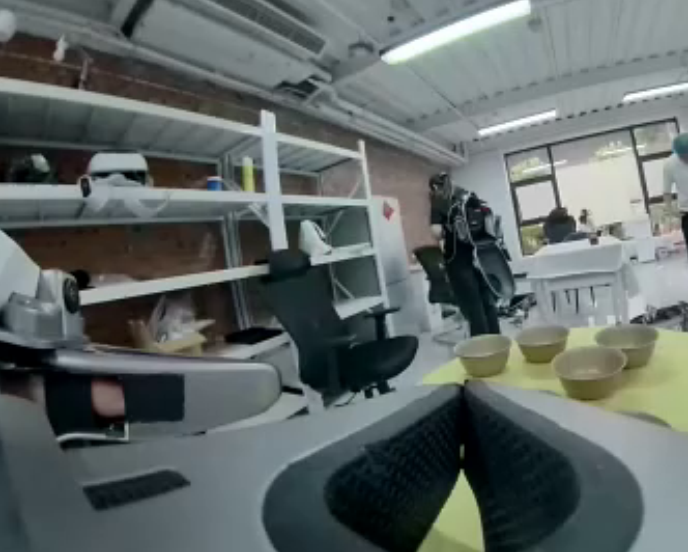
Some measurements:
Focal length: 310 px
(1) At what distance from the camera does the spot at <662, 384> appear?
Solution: 30.3 centimeters.
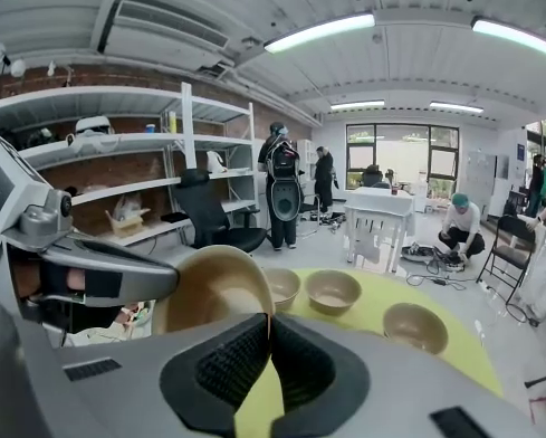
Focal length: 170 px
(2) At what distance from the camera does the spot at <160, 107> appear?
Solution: 155.7 centimeters.
